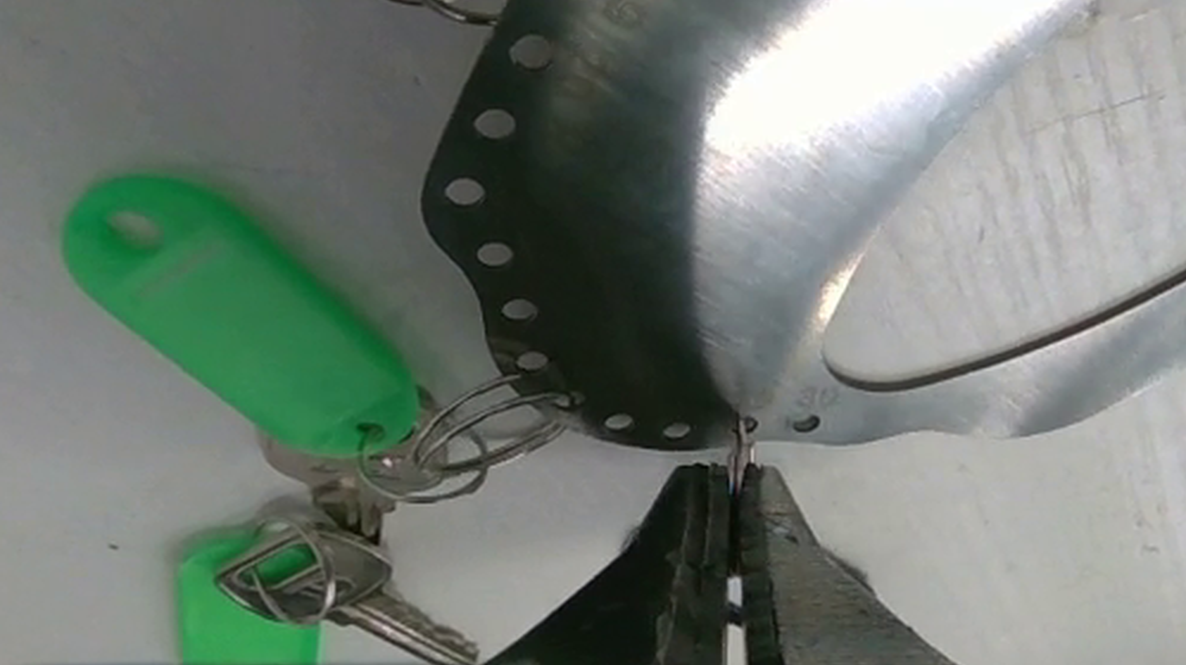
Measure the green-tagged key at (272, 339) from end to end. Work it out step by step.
Real size: about 4.7 cm
Opposite edges: (88, 192), (396, 438)
Size in the image = sqrt((396 - 88)^2 + (438 - 192)^2) = 394 px
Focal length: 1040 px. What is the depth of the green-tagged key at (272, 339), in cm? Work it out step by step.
Distance from the camera = focal length * real size / size in the image = 1040 * 4.7 / 394 = 12.4 cm
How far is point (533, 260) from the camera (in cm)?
12.1
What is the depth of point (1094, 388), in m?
0.161
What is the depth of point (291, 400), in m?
0.132
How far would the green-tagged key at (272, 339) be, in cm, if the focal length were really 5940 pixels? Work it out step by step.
Distance from the camera = focal length * real size / size in the image = 5940 * 4.7 / 394 = 70.9 cm
